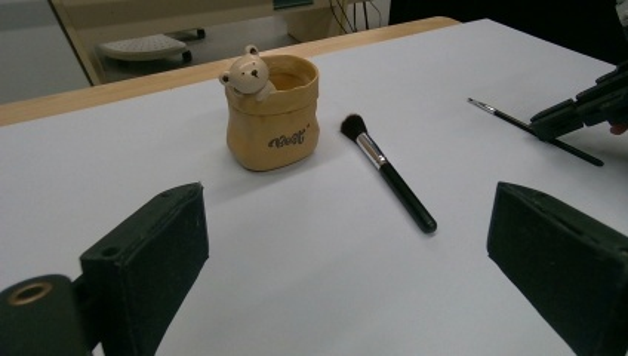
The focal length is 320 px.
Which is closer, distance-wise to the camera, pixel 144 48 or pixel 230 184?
pixel 230 184

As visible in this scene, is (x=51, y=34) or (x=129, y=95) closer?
(x=129, y=95)

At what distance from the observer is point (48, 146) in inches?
12.17

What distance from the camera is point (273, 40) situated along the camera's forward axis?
2.042 meters

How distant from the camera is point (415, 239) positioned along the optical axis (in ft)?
0.794

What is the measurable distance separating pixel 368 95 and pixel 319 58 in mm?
120

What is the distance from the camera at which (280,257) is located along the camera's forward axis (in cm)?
22.8

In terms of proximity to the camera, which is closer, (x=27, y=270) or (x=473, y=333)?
(x=473, y=333)

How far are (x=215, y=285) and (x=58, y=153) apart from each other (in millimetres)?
221

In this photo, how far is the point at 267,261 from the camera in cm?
22.5

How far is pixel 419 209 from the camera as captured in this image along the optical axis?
250mm

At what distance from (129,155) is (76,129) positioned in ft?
0.266

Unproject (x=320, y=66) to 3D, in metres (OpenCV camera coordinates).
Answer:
(0.008, -0.158, 0.451)

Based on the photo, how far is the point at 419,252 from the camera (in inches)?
9.19

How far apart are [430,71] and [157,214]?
17.71 inches

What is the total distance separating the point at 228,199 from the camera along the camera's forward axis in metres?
0.266

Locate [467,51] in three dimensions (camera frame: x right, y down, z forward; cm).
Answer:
(24.1, -20.1, 50.6)

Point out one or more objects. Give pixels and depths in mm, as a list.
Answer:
- makeup brush [388,174]: 279 mm
- bear cup [273,111]: 250 mm
